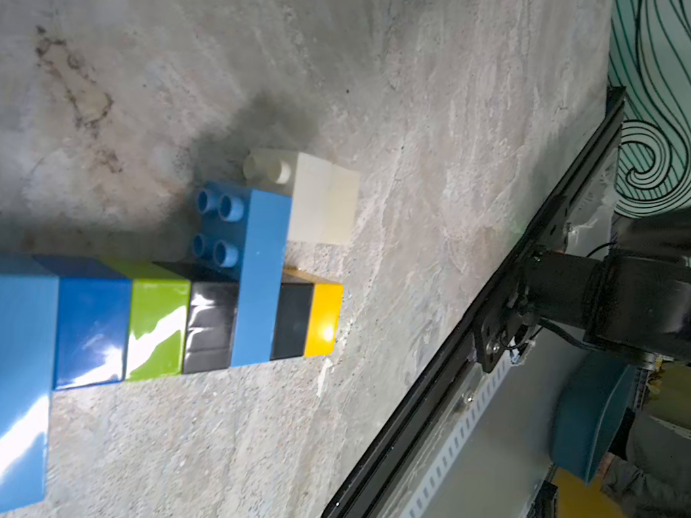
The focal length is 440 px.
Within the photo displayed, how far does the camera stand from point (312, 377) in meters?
0.246

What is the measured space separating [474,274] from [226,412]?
0.788ft

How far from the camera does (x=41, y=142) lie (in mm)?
140

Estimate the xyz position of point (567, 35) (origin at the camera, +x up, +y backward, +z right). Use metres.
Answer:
(0.187, -0.417, 0.202)

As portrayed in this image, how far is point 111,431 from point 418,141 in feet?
0.718

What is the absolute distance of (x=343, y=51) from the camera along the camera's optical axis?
22.2 cm

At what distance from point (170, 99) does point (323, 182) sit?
2.46 inches

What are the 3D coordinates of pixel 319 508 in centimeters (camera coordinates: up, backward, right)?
(-15.2, -27.2, -1.7)

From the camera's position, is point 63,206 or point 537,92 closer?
point 63,206

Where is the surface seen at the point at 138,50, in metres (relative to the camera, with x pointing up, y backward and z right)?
(0.064, -0.156, -0.069)

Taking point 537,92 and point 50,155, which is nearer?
point 50,155

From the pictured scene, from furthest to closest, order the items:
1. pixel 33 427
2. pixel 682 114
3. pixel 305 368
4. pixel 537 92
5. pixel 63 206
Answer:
pixel 682 114, pixel 537 92, pixel 305 368, pixel 63 206, pixel 33 427

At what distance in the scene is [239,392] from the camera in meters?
0.210

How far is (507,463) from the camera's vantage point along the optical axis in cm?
53.3

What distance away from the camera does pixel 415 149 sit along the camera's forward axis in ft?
0.913

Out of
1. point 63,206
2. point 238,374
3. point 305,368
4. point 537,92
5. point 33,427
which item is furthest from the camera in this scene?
point 537,92

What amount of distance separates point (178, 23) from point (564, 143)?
41.7 cm

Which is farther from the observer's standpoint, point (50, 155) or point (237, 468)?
point (237, 468)

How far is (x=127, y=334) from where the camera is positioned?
13.7 cm

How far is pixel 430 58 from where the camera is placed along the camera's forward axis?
0.273 meters

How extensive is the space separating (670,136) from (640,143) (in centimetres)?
3.4

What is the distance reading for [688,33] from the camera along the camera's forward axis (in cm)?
51.8

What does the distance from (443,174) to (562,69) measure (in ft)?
0.673
